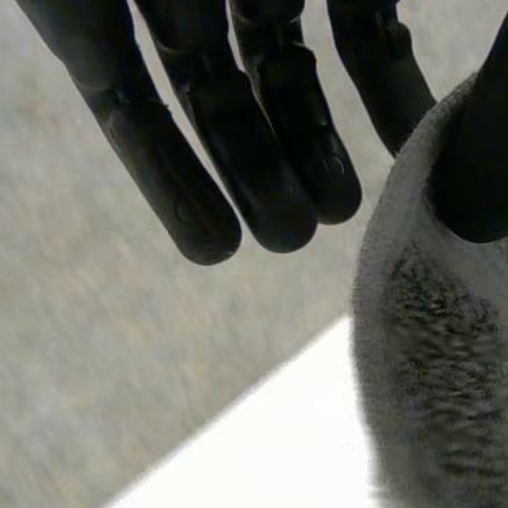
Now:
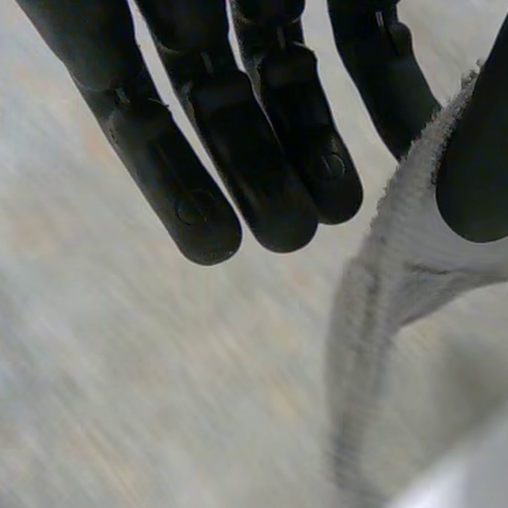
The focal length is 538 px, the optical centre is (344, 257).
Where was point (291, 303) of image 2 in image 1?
[143, 249]
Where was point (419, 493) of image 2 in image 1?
[245, 402]
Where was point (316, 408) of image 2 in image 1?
[162, 335]
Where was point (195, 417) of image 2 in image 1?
[56, 340]
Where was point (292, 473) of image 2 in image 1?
[141, 386]
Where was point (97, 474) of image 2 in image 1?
out of view
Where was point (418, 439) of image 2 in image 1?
[248, 360]
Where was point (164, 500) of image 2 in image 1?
[27, 407]
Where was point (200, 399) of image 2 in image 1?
[60, 325]
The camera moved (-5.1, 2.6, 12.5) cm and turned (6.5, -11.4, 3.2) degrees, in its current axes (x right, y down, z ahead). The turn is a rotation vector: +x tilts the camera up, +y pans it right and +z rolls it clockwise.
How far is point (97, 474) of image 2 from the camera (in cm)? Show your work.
In image 1: out of view, so can't triangulate
Estimated depth ≈ 46.3 cm
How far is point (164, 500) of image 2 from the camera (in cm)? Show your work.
In image 1: (27, 407)
Lens distortion: small
Without the rotation = (27, 407) rotated by (-6.5, 11.4, -3.2) degrees = (158, 472)
Parallax in y = 472 - 500 = -28 px
Pixels from centre = 472 - 257 = 215 px
Depth = (focal length × move down - pixels from centre × move ahead) / parallax = (538 × 2.6 - 215 × 12.5) / (-28) = (1398.8 - 2687.5) / (-28) = -1288.7 / (-28) = 46.0 cm
